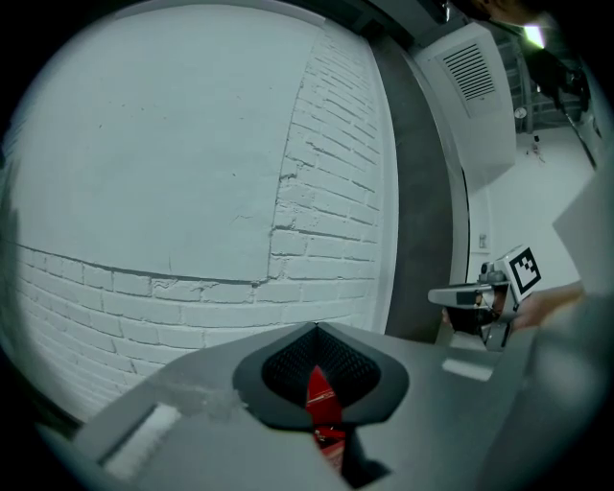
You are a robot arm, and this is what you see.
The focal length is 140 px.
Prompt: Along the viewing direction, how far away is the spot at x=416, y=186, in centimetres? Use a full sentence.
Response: The image puts the spot at x=416, y=186 at a depth of 43.1 centimeters.

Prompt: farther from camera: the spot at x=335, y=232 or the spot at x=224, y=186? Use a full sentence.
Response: Of the spot at x=335, y=232 and the spot at x=224, y=186, the more distant from the viewpoint is the spot at x=335, y=232.

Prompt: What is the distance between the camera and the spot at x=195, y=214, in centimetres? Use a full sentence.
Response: The spot at x=195, y=214 has a depth from the camera of 25.7 centimeters.

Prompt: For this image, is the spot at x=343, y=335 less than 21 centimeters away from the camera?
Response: yep

